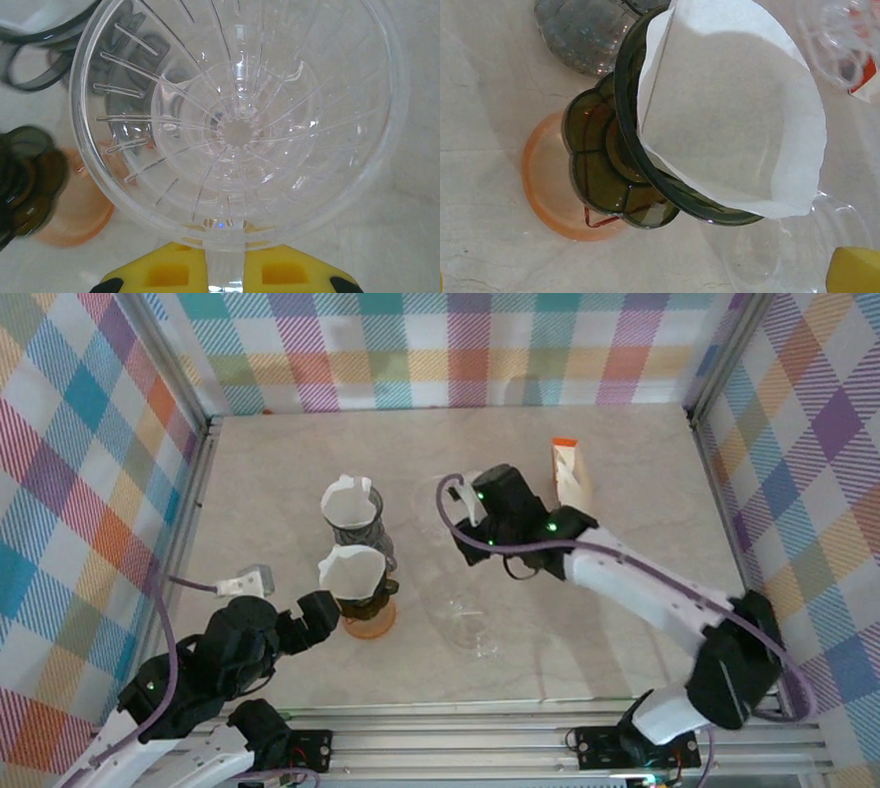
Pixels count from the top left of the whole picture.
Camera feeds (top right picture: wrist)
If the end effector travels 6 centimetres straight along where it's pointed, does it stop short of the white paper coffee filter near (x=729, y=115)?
yes
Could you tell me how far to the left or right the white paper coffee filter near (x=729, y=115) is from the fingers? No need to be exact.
5 centimetres right or so.
